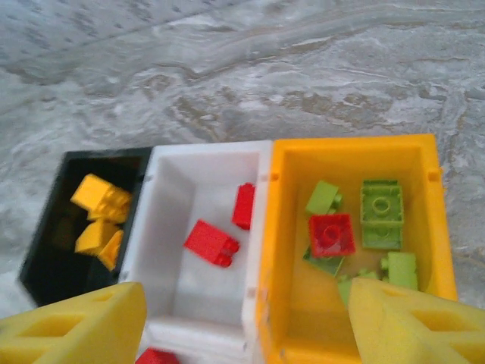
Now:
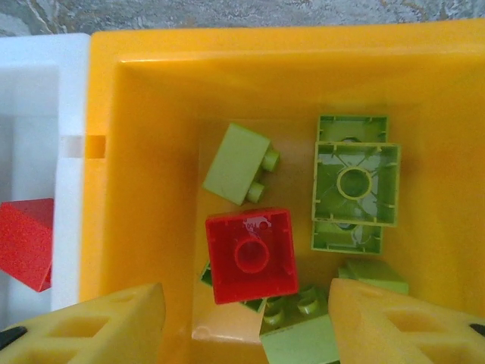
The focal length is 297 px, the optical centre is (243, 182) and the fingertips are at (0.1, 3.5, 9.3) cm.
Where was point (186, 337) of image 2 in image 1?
[288, 296]
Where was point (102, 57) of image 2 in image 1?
[278, 147]
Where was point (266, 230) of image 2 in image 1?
[338, 223]
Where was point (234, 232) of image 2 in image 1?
[323, 223]
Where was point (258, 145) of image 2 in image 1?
[333, 189]
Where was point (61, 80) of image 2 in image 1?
[260, 156]
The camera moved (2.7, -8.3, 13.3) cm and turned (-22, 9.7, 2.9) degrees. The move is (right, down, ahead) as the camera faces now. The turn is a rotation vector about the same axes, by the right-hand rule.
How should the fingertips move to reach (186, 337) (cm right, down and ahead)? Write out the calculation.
Same point in image 1: (288, 296)
Lens distortion: small
Without the rotation = (288, 296) rotated by (22, -9.7, -2.9) degrees = (238, 175)
Shift in y = 175 - 337 = -162 px
Pixels from centre = 175 - 182 = -7 px
Depth = (focal length × move down - pixels from centre × move ahead) / shift = (297 × (-8.3) - (-7) × 13.3) / (-162) = (-2465.1 - (-93.1)) / (-162) = -2372 / (-162) = 14.6 cm
Right of the camera = (x - centre x) × depth / focal length = (186 - 243) × 14.6 / 297 = -2.8 cm
Down from the camera = (y - centre y) × depth / focal length = (337 - 182) × 14.6 / 297 = 7.6 cm
From the fingertips = (right, down, depth) - fingertips = (-2.8, 7.6, 14.6) - (0.1, 3.5, 9.3) = (-2.9, 4.1, 5.3) cm
Between the fingers? no
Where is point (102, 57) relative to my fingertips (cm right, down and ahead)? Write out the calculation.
Same point in image 1: (278, 147)
Lens distortion: small
Without the rotation = (278, 147) rotated by (22, -9.7, -2.9) degrees = (223, 19)
Shift in x = 223 - 102 = 121 px
Pixels from centre = 223 - 243 = -20 px
Depth = (focal length × move right - pixels from centre × move ahead) / shift = (297 × 2.7 - (-20) × 13.3) / 121 = (801.9 - (-266)) / 121 = 1067.9 / 121 = 8.8 cm
Right of the camera = (x - centre x) × depth / focal length = (102 - 243) × 8.8 / 297 = -4.2 cm
Down from the camera = (y - centre y) × depth / focal length = (57 - 182) × 8.8 / 297 = -3.7 cm
From the fingertips = (right, down, depth) - fingertips = (-4.2, -3.7, 8.8) - (0.1, 3.5, 9.3) = (-4.3, -7.2, -0.5) cm
Between the fingers? no
